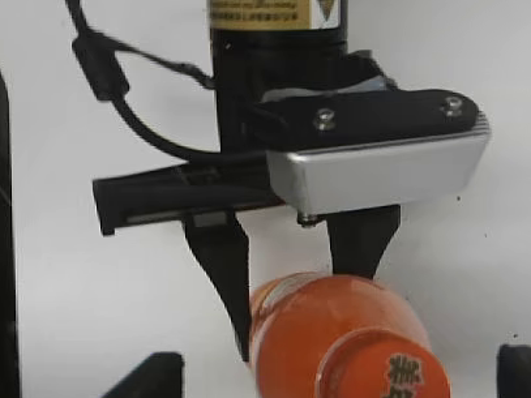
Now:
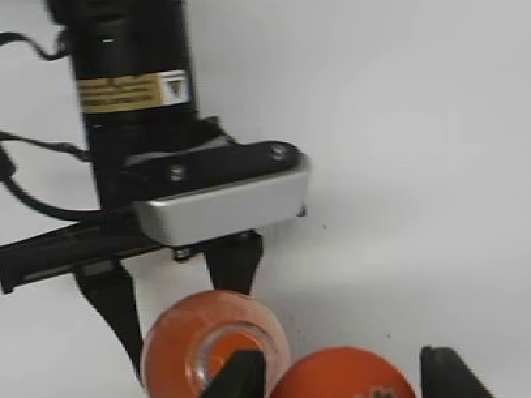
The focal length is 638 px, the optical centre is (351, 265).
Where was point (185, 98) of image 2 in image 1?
[337, 22]
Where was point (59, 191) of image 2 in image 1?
[171, 119]
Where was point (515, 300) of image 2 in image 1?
out of view
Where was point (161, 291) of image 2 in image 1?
[272, 252]
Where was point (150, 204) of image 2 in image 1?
[288, 157]
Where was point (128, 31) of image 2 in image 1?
out of view
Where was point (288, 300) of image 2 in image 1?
[408, 278]
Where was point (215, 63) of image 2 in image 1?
out of view
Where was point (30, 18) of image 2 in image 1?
out of view
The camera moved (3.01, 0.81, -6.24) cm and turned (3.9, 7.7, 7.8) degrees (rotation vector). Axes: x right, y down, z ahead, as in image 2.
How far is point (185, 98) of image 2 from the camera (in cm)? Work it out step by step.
Same point in image 1: (337, 22)
Lens distortion: small
Without the rotation = (337, 22) rotated by (-3.9, -7.7, -7.8) degrees = (222, 77)
Parallax in x = 222 - 185 = 37 px
Pixels from centre = 222 - 351 = -129 px
Depth = (focal length × move right - pixels from centre × move ahead) / parallax = (638 × 3.01 - (-129) × (-6.24)) / 37 = (1920.38 - 804.96) / 37 = 1115.42 / 37 = 30.1 cm
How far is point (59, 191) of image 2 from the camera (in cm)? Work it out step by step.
Same point in image 1: (171, 119)
Lens distortion: small
Without the rotation = (171, 119) rotated by (-3.9, -7.7, -7.8) degrees = (61, 190)
Parallax in x = 61 - 59 = 2 px, too small to triangulate
Depth by eye ≈ 42.5 cm
